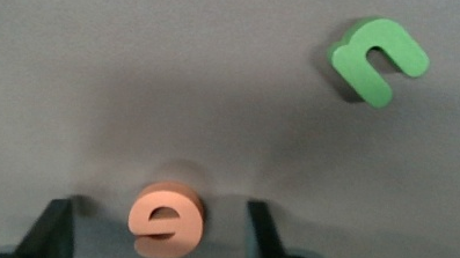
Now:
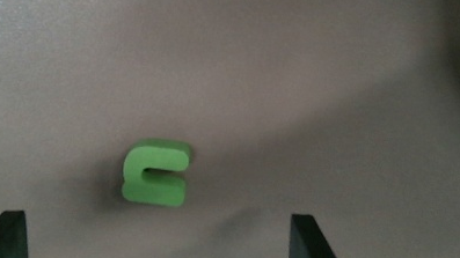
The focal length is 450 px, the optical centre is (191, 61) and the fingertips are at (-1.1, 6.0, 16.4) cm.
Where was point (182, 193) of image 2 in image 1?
[389, 96]
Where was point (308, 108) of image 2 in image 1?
out of view
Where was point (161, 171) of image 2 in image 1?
[388, 64]
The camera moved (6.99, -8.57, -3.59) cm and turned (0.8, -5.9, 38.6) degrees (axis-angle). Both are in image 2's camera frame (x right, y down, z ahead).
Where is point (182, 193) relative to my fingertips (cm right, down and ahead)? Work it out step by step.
In image 1: (389, 96)
Lens distortion: small
Corrected for the turn = (389, 96) rotated by (-0.8, 5.9, -38.6) degrees = (423, -50)
Disparity in y = -50 − 193 = -243 px
Pixels from centre = -50 − 61 = -111 px
Depth = (focal length × move down − pixels from centre × move ahead) ÷ disparity = (450 × (-8.57) − (-111) × (-3.59)) ÷ (-243) = (-3856.5 − 398.49) ÷ (-243) = -4254.99 ÷ (-243) = 17.5 cm
Right of the camera = (x − centre x) × depth ÷ focal length = (182 − 191) × 17.5 ÷ 450 = -0.3 cm
Down from the camera = (y − centre y) × depth ÷ focal length = (193 − 61) × 17.5 ÷ 450 = 5.1 cm
Offset = (right, down, depth) − fingertips = (-0.3, 5.1, 17.5) − (-1.1, 6.0, 16.4) = (0.8, -0.9, 1.1) cm
Between the fingers? maybe
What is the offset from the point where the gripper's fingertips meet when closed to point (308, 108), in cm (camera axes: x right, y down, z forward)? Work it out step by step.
In image 1: out of view, so can't triangulate
Depth by eye ≈ 16.7 cm
Right of the camera = (x − centre x) × depth ÷ focal length = (308 − 191) × 16.7 ÷ 450 = 4.3 cm
Down from the camera = (y − centre y) × depth ÷ focal length = (108 − 61) × 16.7 ÷ 450 = 1.7 cm
Offset = (right, down, depth) − fingertips = (4.3, 1.7, 16.7) − (-1.1, 6.0, 16.4) = (5.4, -4.3, 0.3) cm
Between the fingers? no
